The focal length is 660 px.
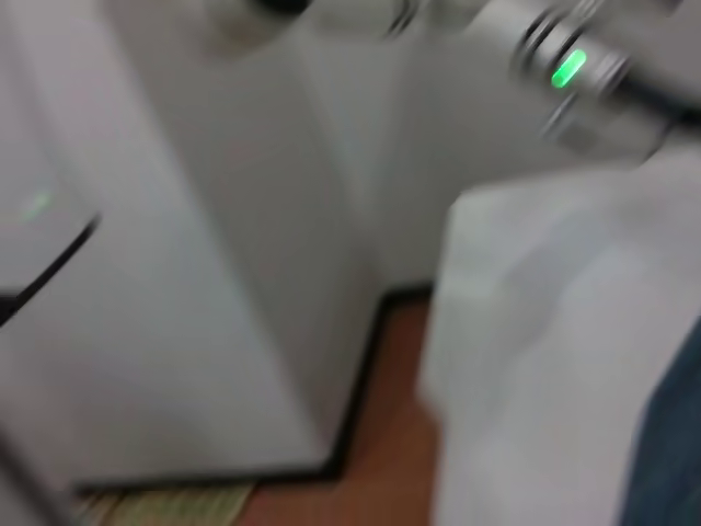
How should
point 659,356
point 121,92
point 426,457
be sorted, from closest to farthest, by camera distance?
point 659,356 → point 121,92 → point 426,457

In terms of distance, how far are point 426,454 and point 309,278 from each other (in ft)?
1.557

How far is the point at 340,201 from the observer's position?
1772 millimetres

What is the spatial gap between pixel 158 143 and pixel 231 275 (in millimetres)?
276

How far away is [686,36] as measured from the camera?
120.9cm

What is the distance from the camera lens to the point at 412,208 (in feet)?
5.762

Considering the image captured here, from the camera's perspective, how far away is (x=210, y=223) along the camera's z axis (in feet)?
3.943

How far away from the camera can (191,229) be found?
3.846 feet

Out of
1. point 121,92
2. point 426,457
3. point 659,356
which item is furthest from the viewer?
point 426,457

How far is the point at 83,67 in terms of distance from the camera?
3.431ft

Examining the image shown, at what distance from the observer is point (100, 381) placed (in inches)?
55.72

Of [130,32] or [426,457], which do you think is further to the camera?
[426,457]

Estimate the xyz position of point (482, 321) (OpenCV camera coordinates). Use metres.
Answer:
(0.106, 0.048, 0.562)

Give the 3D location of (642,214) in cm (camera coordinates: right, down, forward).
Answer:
(26.9, -4.8, 62.9)

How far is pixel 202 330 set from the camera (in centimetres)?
128.7

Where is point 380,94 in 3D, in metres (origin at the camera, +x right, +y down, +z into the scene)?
(0.057, -0.411, 1.600)

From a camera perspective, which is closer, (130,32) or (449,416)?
(449,416)

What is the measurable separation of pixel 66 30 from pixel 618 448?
97.7 centimetres

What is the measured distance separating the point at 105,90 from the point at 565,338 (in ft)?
2.808

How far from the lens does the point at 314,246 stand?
1591 mm

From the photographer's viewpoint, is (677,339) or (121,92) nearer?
(677,339)

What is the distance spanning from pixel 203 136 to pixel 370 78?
52.1 cm

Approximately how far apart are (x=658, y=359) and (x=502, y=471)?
13.8 centimetres
